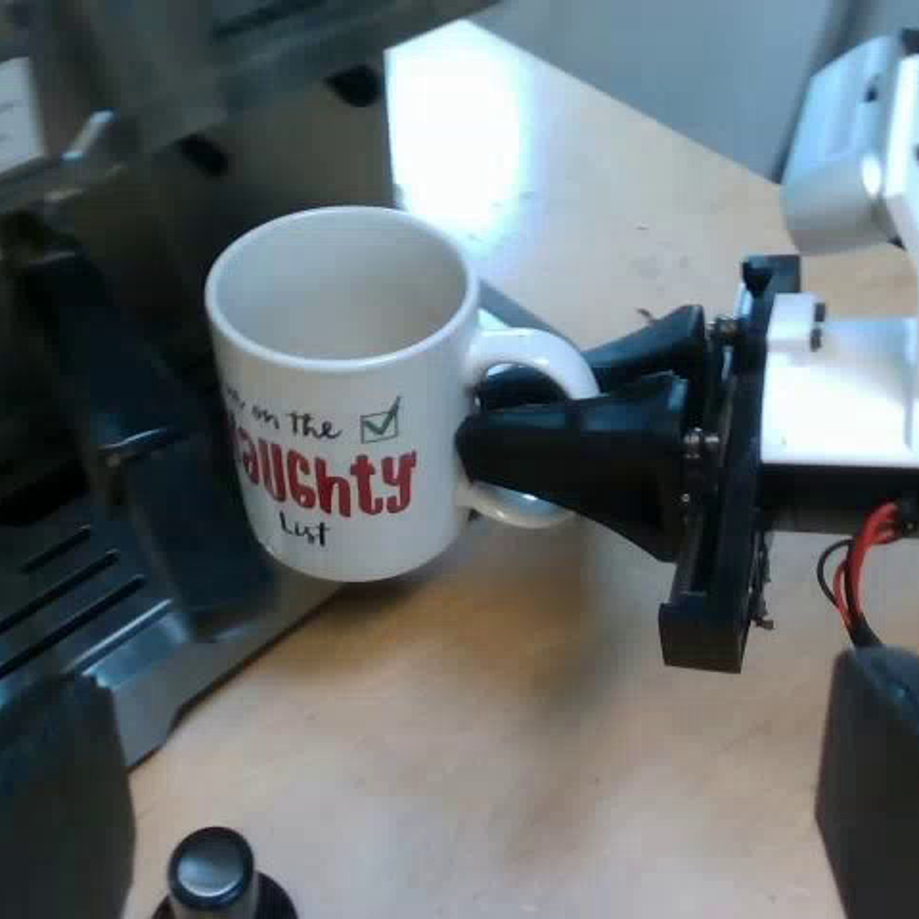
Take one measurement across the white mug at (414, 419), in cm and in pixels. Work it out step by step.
Actual span ≈ 11.5 cm
Edges: (372, 207), (442, 554)
Span in pixels = √((442 − 372)² + (554 − 207)²) = 354 px
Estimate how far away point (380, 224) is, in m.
0.368
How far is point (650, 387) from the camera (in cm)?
33.4
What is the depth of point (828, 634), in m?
0.486
